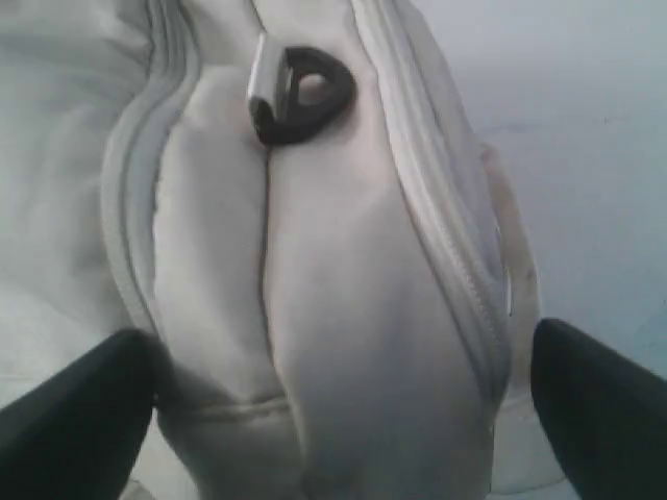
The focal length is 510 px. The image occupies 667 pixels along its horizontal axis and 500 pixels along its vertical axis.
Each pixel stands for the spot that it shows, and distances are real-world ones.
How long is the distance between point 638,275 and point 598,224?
35mm

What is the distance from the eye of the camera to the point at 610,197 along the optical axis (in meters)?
0.300

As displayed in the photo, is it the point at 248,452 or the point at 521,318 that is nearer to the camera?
the point at 248,452

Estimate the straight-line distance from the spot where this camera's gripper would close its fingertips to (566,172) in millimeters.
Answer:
248

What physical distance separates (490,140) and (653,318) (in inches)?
5.48

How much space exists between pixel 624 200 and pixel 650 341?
0.271 ft

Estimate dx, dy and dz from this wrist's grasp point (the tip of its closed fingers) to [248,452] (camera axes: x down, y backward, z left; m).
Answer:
(0.003, 0.036, 0.015)

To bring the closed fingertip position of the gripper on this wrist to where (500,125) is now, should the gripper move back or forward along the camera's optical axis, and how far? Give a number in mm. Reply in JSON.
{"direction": "forward", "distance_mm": 219}

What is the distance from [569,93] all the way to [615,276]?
0.133 m

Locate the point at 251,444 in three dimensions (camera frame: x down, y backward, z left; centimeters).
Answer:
(3.5, -8.4, 1.3)

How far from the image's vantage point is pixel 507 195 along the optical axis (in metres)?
0.312

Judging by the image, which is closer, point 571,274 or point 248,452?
point 248,452

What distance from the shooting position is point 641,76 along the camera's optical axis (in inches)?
13.35

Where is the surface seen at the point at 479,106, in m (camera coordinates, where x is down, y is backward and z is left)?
(-0.081, -0.350, -0.100)

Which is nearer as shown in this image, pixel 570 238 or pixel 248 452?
pixel 248 452

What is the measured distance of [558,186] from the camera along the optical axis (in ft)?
1.014

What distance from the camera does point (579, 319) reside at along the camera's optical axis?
0.880 ft

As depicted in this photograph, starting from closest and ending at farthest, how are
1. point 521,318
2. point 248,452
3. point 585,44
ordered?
1. point 248,452
2. point 521,318
3. point 585,44

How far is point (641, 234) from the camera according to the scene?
0.285 m

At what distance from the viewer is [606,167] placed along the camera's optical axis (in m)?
0.310

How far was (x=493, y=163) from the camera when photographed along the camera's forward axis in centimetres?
32.6

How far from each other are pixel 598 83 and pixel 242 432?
0.346 m

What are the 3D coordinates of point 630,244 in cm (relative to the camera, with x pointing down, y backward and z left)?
(1.0, -28.4, -16.3)

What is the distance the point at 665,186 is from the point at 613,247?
0.169ft

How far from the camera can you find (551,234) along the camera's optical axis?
29.5cm

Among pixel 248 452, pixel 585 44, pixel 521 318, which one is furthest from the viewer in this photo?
pixel 585 44
